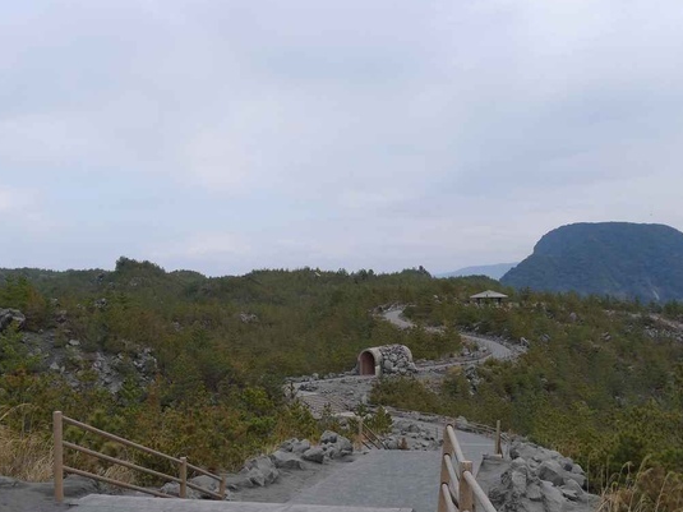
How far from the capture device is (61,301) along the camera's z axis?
29.4 m

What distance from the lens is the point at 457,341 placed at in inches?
1621

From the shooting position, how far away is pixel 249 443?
12.9 m

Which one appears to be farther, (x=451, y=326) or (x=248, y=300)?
(x=248, y=300)

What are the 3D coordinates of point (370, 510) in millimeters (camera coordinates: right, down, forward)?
(273, 2362, 5826)

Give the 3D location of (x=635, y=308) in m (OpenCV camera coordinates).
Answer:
(30.39, 5.44, 65.14)

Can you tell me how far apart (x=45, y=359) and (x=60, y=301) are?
6196mm

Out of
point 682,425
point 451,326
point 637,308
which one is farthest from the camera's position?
point 637,308

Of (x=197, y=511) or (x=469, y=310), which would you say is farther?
(x=469, y=310)

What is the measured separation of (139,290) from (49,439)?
63.5 meters

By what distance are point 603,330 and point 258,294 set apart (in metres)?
36.5

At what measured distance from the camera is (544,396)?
31.2m

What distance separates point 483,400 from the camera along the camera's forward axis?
29.5m

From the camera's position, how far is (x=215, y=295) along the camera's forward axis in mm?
70797

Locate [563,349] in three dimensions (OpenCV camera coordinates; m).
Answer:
(15.39, 6.47, 43.58)

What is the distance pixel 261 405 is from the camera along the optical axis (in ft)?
61.5

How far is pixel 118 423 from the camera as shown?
10.8 meters

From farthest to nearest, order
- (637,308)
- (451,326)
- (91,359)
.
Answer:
1. (637,308)
2. (451,326)
3. (91,359)

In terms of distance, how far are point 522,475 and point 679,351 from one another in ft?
160

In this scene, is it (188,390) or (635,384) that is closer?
(188,390)

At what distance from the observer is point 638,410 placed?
49.6ft

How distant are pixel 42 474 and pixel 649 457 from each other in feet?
25.2

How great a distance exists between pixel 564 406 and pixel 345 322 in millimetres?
20798
